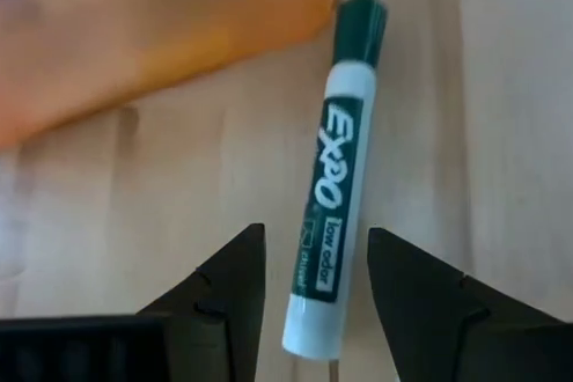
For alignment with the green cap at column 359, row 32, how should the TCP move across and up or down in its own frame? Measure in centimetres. Move 1.5 centimetres to the right and 5.8 centimetres up.
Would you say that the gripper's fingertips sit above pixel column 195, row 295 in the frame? Yes.
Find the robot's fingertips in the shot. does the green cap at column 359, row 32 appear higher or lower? In the shot, the green cap at column 359, row 32 appears higher than the robot's fingertips.
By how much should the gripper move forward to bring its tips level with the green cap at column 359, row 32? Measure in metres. The green cap at column 359, row 32: 0.041 metres.
